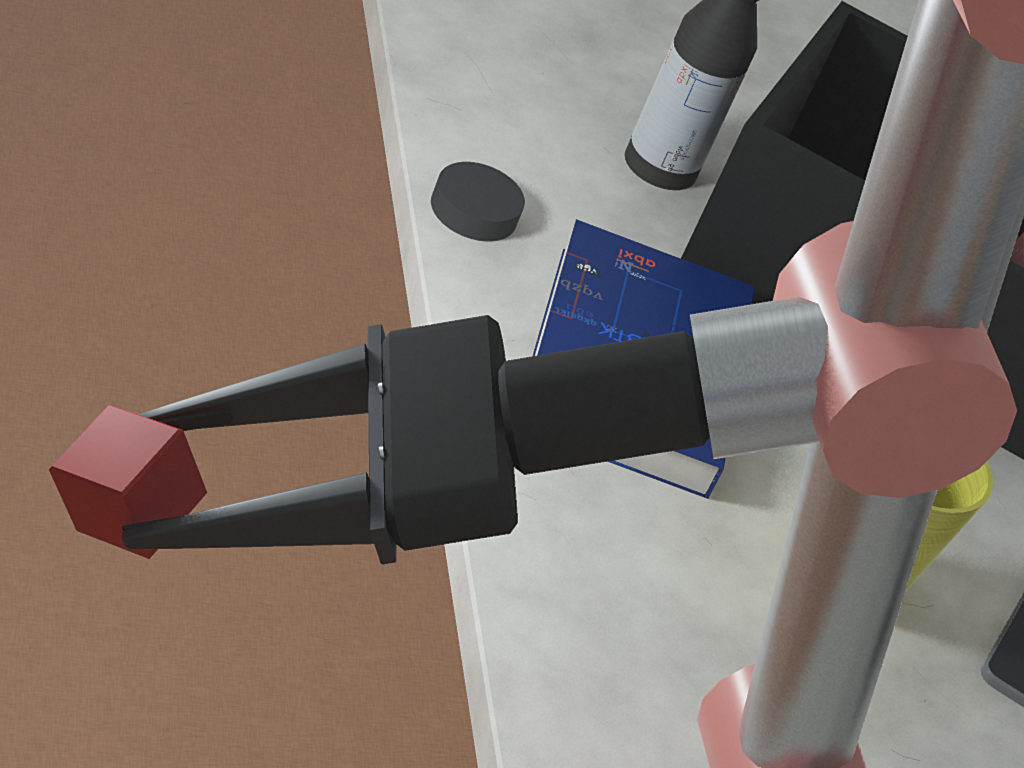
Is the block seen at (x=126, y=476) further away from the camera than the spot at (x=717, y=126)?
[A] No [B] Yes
[A]
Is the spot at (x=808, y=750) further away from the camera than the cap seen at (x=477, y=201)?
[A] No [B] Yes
[A]
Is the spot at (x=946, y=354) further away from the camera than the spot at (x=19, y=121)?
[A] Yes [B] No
[B]
